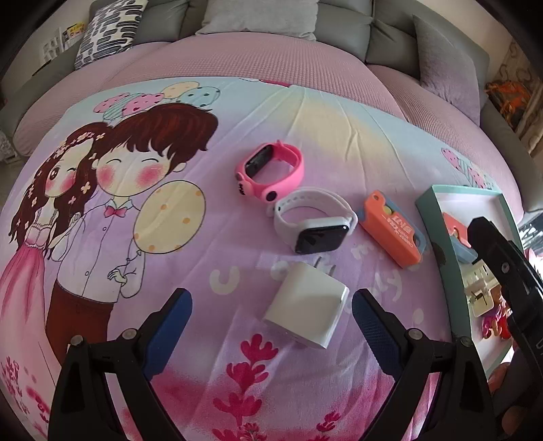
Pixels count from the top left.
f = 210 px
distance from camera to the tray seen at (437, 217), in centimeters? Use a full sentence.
The tray seen at (437, 217) sits 15.4 centimeters from the camera.
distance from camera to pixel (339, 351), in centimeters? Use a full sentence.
Pixel (339, 351) sits 12.3 centimeters from the camera.
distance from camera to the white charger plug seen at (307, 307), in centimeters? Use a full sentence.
The white charger plug seen at (307, 307) sits 11.2 centimeters from the camera.
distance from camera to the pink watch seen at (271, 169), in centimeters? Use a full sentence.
The pink watch seen at (271, 169) sits 17.8 centimeters from the camera.
